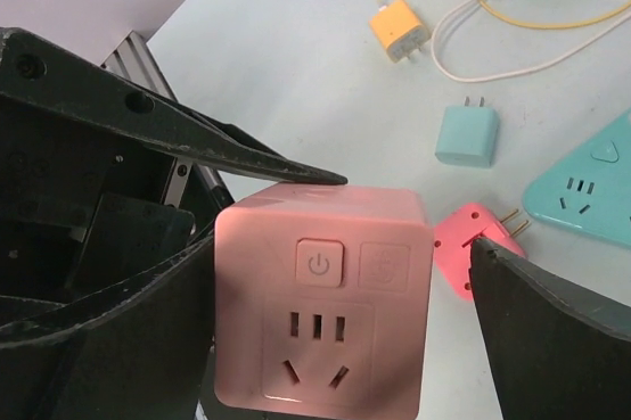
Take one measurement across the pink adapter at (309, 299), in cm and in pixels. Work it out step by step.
Real size ≈ 5.7 cm
Edge pixels: (217, 292), (426, 309)
Size in the image = √((426 - 217)² + (309 - 292)²) = 210 px
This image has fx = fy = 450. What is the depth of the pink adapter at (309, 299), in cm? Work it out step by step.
Depth = focal length × real size / size in the image = 450 × 5.7 / 210 = 12.2 cm
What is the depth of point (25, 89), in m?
0.139
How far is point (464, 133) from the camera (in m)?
0.351
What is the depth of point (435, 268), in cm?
35.4
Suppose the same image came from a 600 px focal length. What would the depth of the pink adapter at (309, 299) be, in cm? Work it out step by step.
Depth = focal length × real size / size in the image = 600 × 5.7 / 210 = 16.3 cm
